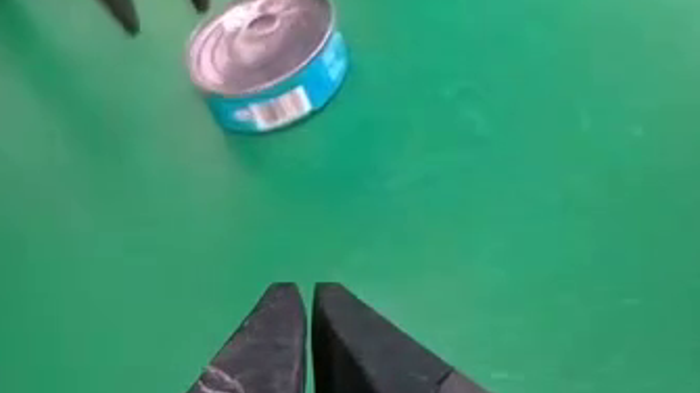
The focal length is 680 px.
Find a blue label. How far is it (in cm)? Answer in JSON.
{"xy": [253, 113], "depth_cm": 35.0}
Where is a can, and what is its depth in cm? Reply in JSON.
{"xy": [268, 61], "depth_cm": 34.7}
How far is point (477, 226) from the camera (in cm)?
28.1
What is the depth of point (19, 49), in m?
0.52
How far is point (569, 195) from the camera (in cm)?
27.3
